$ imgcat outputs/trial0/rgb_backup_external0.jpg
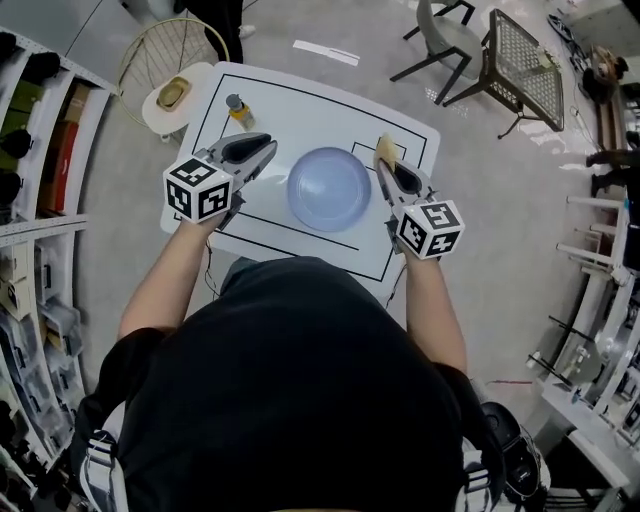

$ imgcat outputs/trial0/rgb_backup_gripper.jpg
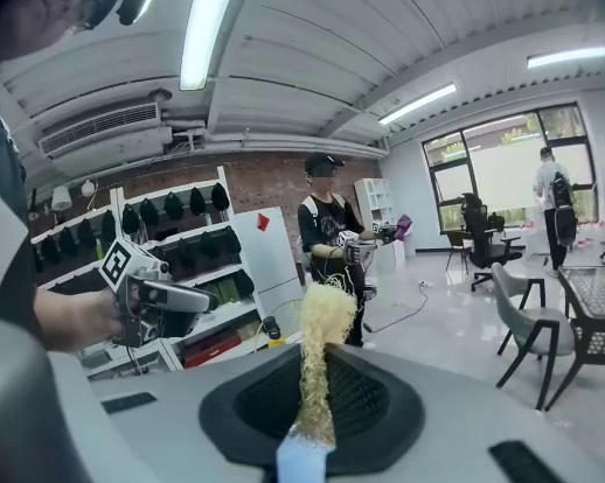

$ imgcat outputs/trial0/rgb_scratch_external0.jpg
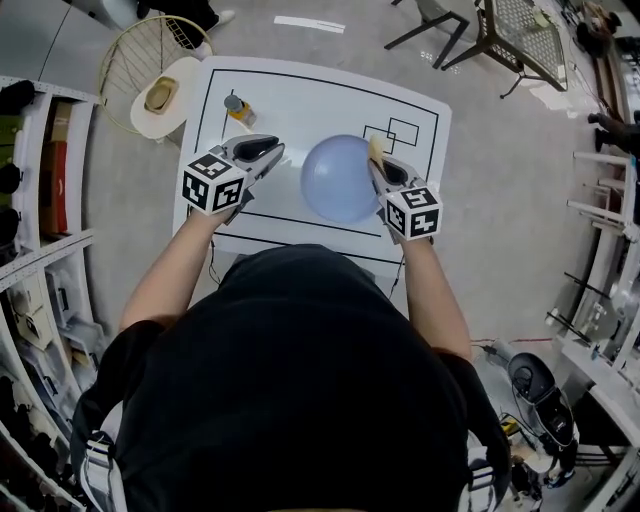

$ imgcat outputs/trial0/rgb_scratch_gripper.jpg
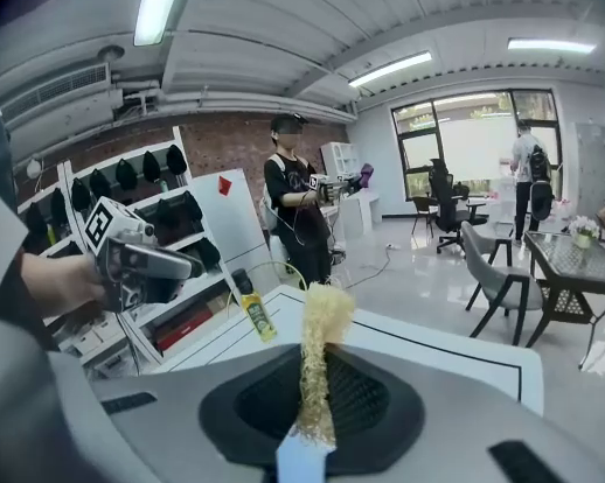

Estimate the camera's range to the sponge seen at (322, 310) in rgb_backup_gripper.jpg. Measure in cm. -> Approx. 9.6 cm
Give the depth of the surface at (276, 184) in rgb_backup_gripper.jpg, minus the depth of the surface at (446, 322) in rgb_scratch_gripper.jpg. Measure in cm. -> 165.0 cm
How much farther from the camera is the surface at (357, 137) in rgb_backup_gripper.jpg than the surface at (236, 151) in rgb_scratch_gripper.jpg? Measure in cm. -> 120.5 cm
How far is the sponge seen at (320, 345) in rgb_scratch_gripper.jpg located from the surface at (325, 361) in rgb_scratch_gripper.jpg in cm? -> Approx. 0.9 cm
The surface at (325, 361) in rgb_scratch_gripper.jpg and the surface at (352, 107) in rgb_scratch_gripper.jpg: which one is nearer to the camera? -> The surface at (325, 361) in rgb_scratch_gripper.jpg
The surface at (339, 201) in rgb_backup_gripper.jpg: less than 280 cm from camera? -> Yes
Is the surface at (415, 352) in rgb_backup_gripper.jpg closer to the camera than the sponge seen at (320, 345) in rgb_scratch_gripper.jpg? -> No
